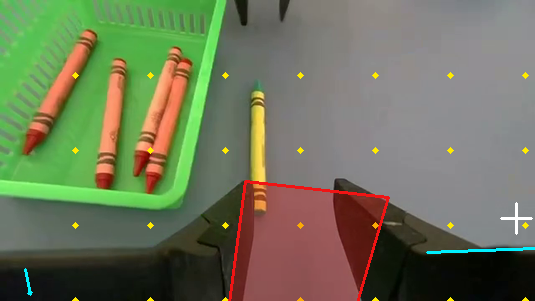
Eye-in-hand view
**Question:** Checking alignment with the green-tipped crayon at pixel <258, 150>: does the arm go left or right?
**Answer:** Going by the photo, left.

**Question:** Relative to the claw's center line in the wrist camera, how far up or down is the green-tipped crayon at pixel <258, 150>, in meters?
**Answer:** Target offset 0.002 metres up.

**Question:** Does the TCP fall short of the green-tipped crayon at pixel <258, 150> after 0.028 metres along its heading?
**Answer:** Yes

